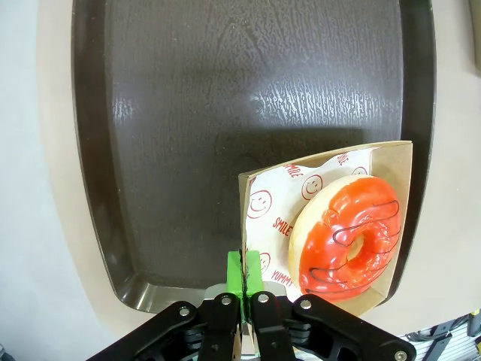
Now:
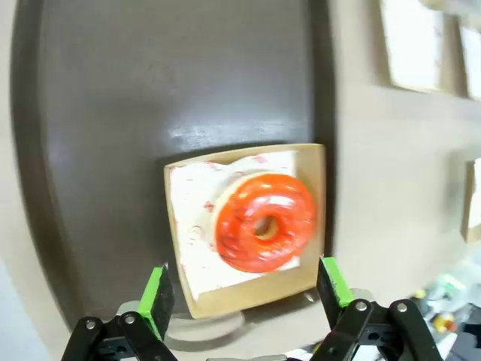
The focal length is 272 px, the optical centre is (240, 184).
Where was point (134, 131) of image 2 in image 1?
[206, 90]
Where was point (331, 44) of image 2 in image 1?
[430, 18]
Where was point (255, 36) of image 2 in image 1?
out of view
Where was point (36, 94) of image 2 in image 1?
[101, 46]
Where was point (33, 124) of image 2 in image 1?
[97, 76]
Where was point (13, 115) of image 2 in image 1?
[74, 66]
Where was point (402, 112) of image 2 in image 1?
out of view
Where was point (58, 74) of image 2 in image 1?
[126, 26]
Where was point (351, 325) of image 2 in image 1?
on the gripper
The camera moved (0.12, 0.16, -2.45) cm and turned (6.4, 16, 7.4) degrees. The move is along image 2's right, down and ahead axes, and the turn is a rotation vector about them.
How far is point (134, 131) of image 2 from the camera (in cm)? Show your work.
Match in image 1: (206, 90)
Lens distortion: too large to triangulate
Depth by eye ~ 21.5 cm
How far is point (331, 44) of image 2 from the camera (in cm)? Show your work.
Match in image 1: (430, 18)
Lens distortion: too large to triangulate
Depth by eye ~ 21.8 cm
